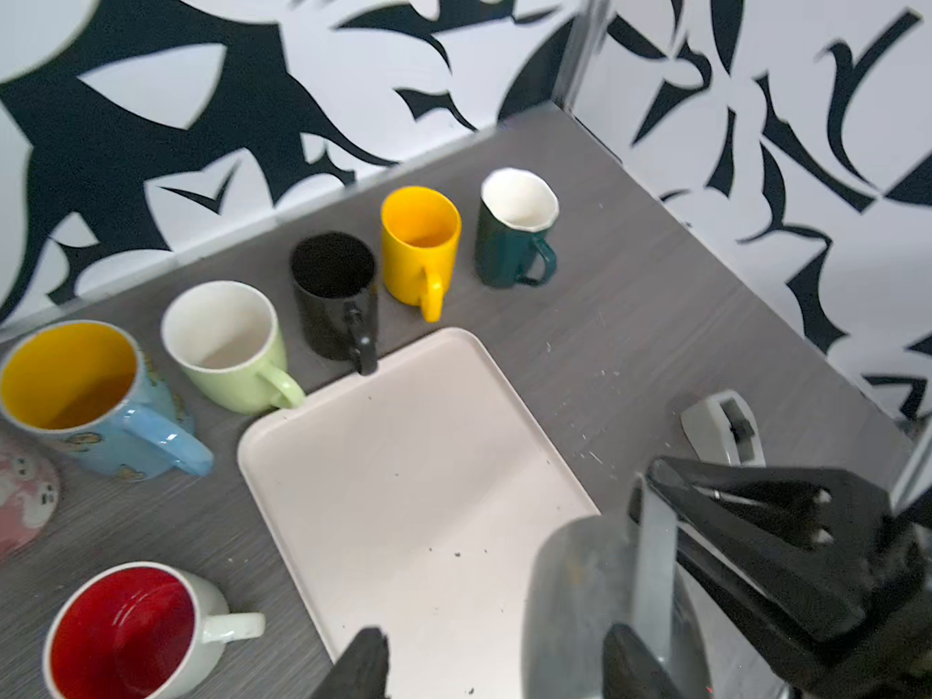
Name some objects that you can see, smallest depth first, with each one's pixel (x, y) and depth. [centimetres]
- light green mug: [226, 336]; 41.8 cm
- black mug: [334, 273]; 47.1 cm
- yellow mug: [422, 227]; 51.9 cm
- dark green mug: [518, 209]; 53.0 cm

